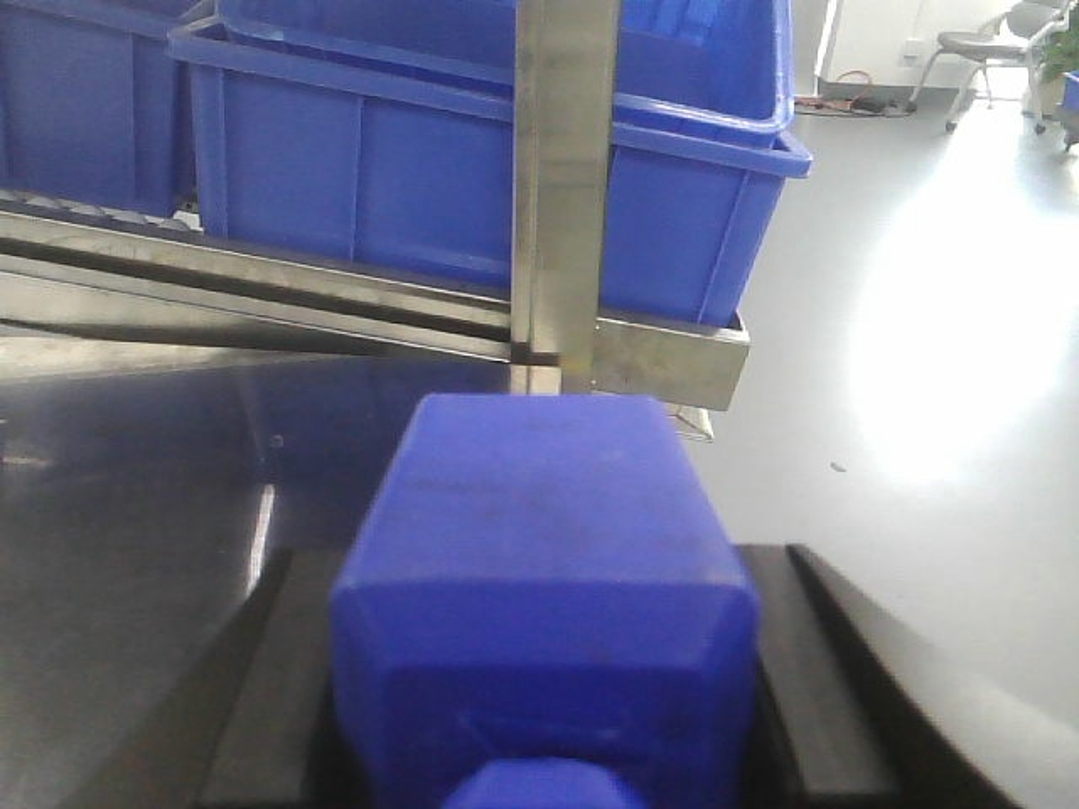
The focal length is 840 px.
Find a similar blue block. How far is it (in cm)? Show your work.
Pixel: (545, 599)
Edges: (332, 602), (756, 602)
Apparent span = 756 − 332 = 424 px
True span ≈ 3.9 cm
Distance from the camera = focal length × true span ÷ apparent span = 840 × 3.9 ÷ 424 = 7.7 cm
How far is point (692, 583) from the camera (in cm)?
7.7
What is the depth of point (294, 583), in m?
0.099
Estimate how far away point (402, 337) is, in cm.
64.0
